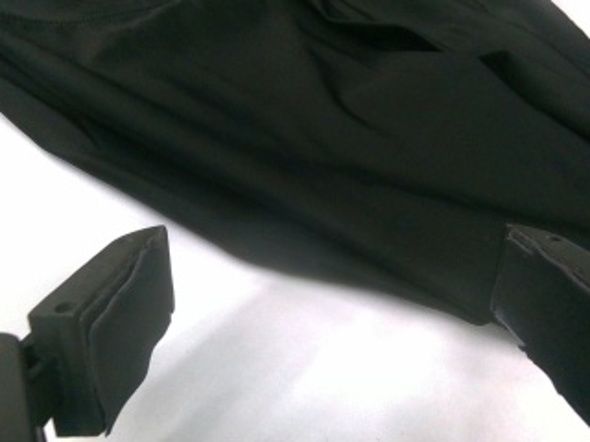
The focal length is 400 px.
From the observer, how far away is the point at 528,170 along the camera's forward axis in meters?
0.199

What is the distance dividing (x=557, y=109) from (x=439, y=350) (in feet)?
0.564

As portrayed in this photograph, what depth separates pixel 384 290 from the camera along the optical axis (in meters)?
0.142

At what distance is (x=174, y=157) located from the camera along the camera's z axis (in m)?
0.166

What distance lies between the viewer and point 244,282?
5.50 inches

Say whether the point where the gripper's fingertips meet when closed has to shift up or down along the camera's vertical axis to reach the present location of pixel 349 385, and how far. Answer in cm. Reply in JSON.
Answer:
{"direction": "down", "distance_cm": 4.5}

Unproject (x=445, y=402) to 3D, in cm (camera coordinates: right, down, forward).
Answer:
(4.9, 5.9, 13.0)

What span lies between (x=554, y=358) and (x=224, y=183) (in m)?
0.125

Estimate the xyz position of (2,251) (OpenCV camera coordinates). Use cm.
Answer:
(-9.7, 1.0, 13.2)

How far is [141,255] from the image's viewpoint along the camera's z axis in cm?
8.0

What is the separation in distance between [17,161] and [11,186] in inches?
0.46

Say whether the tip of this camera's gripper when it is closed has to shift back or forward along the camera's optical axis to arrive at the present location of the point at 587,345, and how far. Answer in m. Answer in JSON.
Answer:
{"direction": "back", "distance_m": 0.046}

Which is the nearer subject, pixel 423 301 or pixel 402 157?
pixel 423 301

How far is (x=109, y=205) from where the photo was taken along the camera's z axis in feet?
0.455

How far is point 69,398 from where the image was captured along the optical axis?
65 mm

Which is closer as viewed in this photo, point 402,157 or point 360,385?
point 360,385

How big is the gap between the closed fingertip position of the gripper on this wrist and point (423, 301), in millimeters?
51

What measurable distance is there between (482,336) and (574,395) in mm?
75

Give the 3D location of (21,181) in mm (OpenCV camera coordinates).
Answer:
(-100, -15, 145)

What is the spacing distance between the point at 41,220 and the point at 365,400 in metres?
0.126

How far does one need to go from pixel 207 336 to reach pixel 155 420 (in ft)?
0.091

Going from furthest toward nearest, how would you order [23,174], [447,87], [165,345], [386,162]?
[447,87], [386,162], [23,174], [165,345]

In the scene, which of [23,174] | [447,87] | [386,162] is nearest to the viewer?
[23,174]

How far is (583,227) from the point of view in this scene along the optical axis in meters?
0.186

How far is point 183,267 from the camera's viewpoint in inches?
5.43

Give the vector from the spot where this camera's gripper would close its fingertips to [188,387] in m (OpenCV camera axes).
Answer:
(-0.041, 0.043, 0.006)

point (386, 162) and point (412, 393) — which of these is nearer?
point (412, 393)
